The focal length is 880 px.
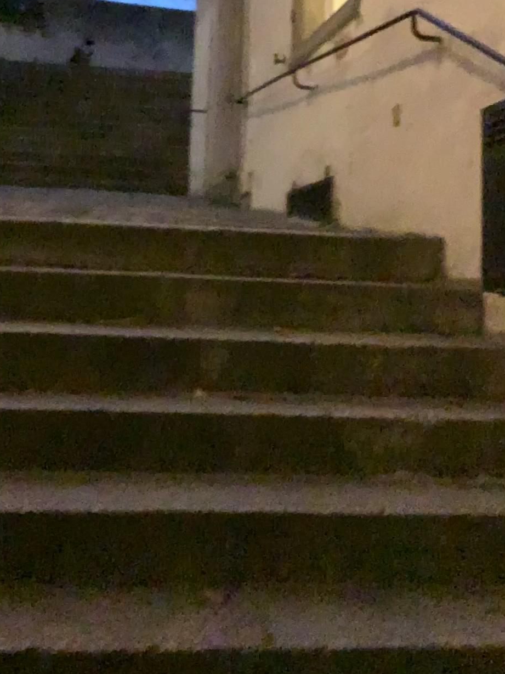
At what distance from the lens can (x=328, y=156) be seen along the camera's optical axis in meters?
4.49

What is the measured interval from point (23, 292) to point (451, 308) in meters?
1.38

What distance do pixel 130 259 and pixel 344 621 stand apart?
159 cm

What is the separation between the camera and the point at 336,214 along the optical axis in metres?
4.26

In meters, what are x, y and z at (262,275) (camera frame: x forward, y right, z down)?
(3.00, 0.03, -0.21)

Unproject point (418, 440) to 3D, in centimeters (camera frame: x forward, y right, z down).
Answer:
(236, 43, 27)

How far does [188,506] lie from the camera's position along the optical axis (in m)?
1.96

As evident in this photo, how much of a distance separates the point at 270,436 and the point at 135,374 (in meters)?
0.42

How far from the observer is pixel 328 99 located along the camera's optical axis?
14.7ft

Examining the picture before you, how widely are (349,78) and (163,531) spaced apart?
2846mm

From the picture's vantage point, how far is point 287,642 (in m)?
1.70

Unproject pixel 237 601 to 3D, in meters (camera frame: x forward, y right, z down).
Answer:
(1.83, -0.03, 0.53)

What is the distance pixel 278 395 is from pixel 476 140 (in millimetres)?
1184

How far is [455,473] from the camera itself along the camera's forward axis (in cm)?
226

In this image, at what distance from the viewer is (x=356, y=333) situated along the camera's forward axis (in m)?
2.69

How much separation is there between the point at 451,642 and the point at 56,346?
1.31 meters

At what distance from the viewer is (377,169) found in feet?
12.4

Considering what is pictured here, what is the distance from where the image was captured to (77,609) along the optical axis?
1731mm
